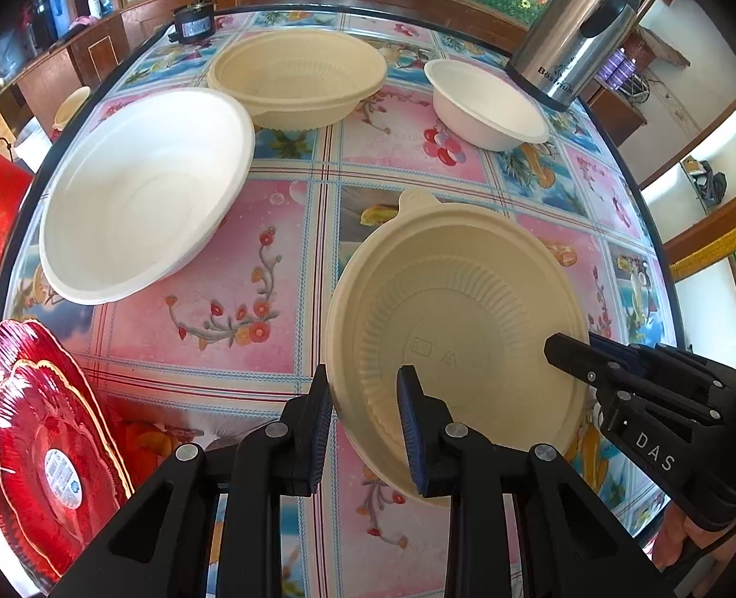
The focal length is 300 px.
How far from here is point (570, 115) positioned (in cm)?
34.9

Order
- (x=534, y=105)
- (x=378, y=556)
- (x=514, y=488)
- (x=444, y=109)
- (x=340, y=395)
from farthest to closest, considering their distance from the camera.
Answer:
(x=534, y=105)
(x=444, y=109)
(x=378, y=556)
(x=340, y=395)
(x=514, y=488)

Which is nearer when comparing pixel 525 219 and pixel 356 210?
pixel 356 210

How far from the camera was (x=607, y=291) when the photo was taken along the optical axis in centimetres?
22.6

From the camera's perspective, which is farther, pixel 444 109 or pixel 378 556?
pixel 444 109

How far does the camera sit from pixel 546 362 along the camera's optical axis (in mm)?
144

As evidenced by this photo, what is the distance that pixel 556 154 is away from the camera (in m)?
0.281

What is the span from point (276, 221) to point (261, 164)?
53 mm

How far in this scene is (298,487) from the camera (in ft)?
0.210

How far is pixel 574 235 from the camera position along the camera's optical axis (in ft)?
0.771

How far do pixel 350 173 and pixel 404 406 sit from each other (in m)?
0.164

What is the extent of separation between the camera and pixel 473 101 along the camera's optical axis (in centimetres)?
25.4

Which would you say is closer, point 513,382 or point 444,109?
point 513,382

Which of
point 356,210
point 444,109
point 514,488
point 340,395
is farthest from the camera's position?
point 444,109

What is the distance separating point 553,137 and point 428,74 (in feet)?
0.708

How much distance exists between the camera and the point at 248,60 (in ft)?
0.614

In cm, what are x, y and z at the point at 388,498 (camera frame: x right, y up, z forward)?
(1.1, -11.0, 13.9)

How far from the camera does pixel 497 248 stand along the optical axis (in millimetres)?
144

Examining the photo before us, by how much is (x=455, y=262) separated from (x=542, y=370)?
7.9 cm

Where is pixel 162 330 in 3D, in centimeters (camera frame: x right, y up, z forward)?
(-11.9, -1.8, 14.3)

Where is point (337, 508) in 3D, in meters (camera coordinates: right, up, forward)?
(-0.016, -0.113, 0.132)

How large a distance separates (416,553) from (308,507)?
73 millimetres

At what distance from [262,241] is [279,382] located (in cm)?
8.4
